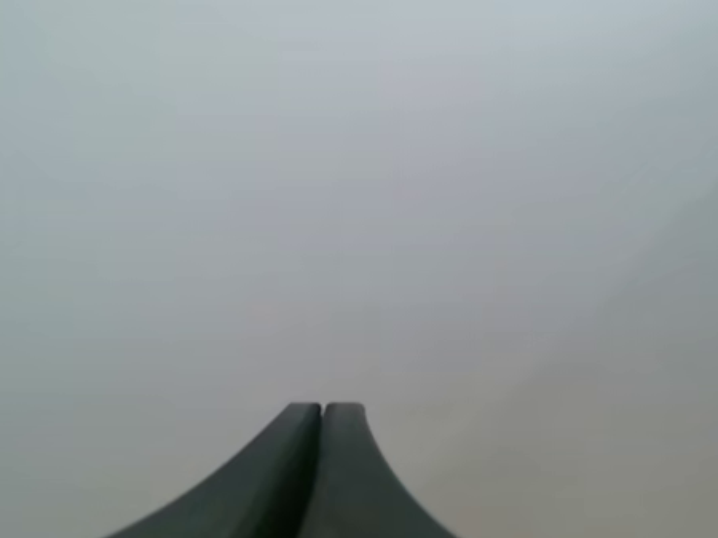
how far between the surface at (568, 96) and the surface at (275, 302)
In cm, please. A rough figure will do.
32
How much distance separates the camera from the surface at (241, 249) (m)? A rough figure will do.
0.55
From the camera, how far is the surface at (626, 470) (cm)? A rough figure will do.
63
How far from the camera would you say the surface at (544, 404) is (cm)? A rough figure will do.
61
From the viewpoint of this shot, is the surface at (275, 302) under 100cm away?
Yes
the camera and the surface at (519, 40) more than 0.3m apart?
Yes
